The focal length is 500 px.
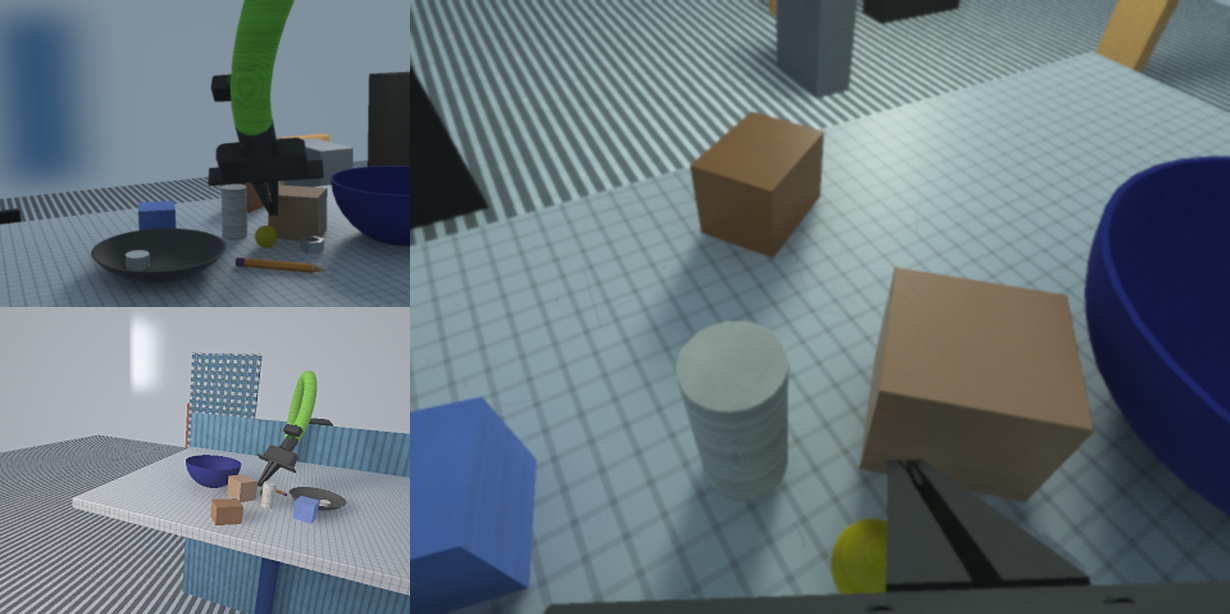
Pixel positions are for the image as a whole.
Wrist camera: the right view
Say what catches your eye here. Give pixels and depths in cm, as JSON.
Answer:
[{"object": "cylinder", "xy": [737, 406], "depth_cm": 14.2}, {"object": "ball", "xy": [860, 557], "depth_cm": 15.5}, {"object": "cube", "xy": [468, 507], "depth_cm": 14.1}, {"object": "block", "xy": [976, 384], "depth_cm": 16.1}]

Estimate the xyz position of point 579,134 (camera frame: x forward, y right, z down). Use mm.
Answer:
(2055, -985, -710)

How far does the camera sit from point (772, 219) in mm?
260

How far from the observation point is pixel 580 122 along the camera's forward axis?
2113mm

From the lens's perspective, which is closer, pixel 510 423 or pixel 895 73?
pixel 510 423

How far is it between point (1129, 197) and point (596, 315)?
0.251 m

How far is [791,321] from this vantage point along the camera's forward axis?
251mm

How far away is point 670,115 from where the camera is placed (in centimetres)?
218.3

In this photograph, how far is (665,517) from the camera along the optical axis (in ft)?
0.611

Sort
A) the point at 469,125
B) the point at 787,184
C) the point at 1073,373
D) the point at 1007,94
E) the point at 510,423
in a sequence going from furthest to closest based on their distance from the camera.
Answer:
the point at 469,125 > the point at 1007,94 > the point at 787,184 > the point at 510,423 > the point at 1073,373

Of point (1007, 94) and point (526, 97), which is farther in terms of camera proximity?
point (526, 97)

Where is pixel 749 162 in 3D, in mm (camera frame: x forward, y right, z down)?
(262, -36, -75)

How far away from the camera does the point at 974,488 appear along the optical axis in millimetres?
196

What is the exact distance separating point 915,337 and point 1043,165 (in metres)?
0.249

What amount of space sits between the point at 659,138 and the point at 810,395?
208.3cm

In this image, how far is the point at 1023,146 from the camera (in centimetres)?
37.3

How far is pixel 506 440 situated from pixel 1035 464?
0.183 m

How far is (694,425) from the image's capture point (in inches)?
6.14
